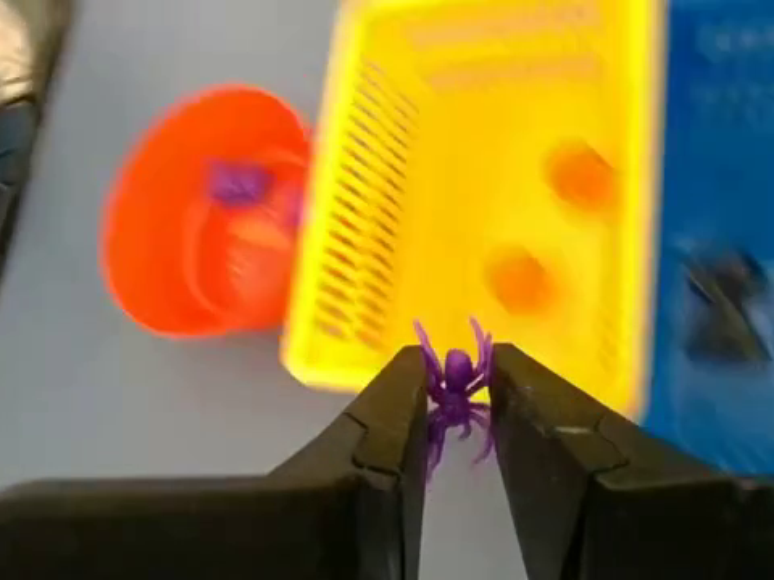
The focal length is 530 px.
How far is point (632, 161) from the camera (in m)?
0.157
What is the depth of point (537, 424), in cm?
7.6
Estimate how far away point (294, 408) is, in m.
0.240
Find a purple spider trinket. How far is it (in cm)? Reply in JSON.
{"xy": [458, 381], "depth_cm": 9.3}
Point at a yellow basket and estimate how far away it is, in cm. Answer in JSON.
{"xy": [491, 97], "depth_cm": 23.7}
